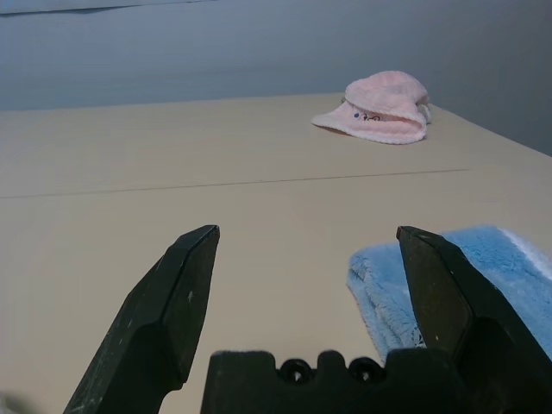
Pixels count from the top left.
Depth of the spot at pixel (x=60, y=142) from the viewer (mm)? 629 millimeters
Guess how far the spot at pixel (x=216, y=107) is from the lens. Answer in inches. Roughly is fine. 33 inches
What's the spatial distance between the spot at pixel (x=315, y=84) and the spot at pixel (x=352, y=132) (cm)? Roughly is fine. 42 centimeters
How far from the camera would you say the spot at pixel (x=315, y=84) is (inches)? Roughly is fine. 38 inches
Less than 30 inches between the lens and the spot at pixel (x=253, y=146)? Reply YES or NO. YES
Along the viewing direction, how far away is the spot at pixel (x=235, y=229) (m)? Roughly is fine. 0.34 meters
